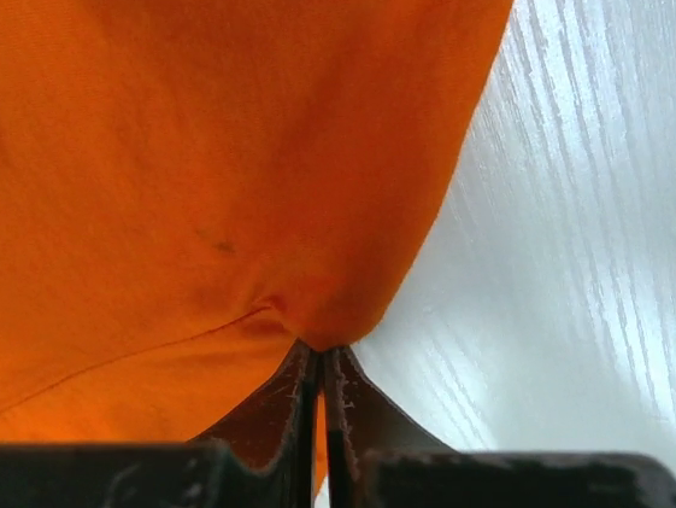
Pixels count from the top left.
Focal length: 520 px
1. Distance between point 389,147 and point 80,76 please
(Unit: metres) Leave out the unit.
0.072
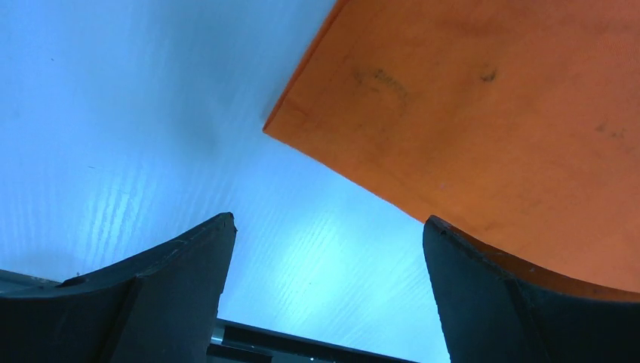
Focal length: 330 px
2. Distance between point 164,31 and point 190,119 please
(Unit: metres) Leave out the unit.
0.040
